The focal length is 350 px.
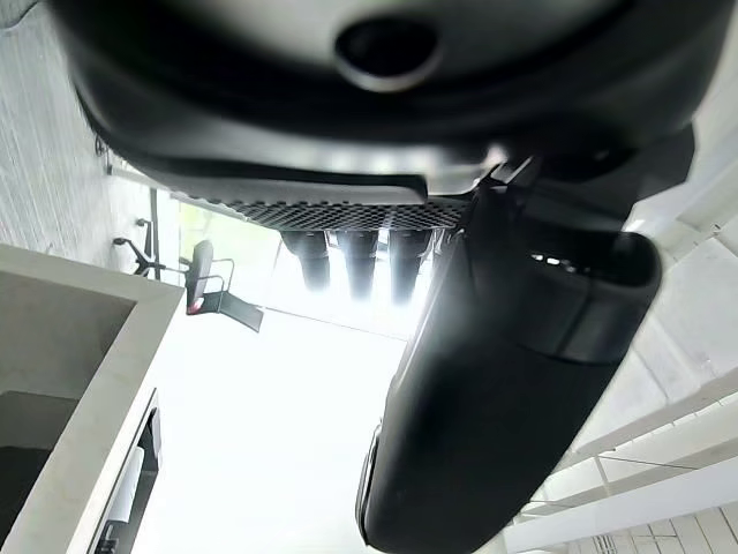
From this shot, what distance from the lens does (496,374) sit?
62 millimetres

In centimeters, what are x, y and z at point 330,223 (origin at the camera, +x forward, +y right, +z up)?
(9.9, -1.5, 1.9)

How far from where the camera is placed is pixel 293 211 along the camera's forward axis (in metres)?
0.087

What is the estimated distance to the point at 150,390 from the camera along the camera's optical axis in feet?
1.598

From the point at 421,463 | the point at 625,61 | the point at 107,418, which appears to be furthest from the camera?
the point at 107,418

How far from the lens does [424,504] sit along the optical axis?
0.252ft

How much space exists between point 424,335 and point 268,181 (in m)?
0.041

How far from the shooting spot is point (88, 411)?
1.386ft

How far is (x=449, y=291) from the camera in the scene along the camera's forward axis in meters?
0.061

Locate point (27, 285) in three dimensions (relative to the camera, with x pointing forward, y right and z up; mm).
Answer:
(497, -517, 9)

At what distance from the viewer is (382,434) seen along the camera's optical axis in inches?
3.29

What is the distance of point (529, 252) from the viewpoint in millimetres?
56

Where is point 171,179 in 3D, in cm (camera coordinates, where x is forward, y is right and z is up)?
(6.5, -4.0, 2.1)

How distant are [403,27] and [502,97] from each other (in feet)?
0.055

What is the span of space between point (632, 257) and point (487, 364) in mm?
28

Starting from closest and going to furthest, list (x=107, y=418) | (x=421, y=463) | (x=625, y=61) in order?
(x=625, y=61) → (x=421, y=463) → (x=107, y=418)

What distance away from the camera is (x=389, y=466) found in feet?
0.259

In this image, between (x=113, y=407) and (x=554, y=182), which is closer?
(x=554, y=182)

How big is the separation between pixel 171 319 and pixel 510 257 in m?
0.604

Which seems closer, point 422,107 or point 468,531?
point 422,107

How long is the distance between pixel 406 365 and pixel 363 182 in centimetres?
3.8

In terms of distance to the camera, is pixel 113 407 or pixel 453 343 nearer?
pixel 453 343
